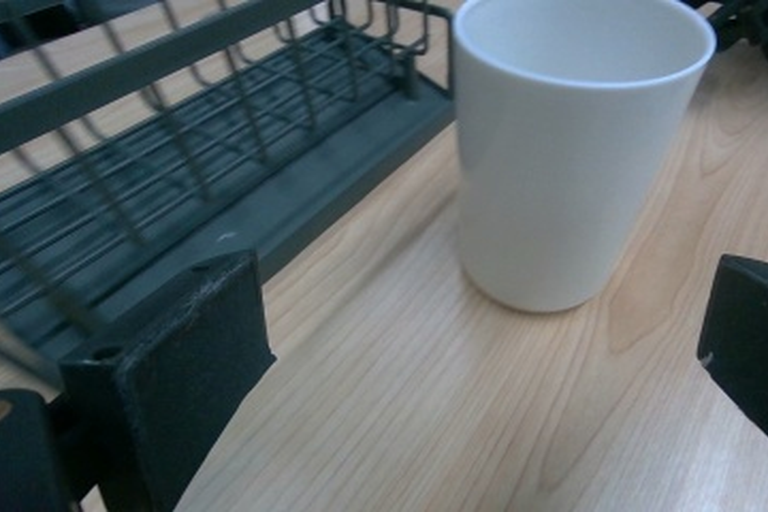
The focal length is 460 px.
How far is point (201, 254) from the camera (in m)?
0.190
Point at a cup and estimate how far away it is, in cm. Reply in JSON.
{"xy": [579, 69], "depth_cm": 17.2}
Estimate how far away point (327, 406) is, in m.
0.166
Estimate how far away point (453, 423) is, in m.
0.160
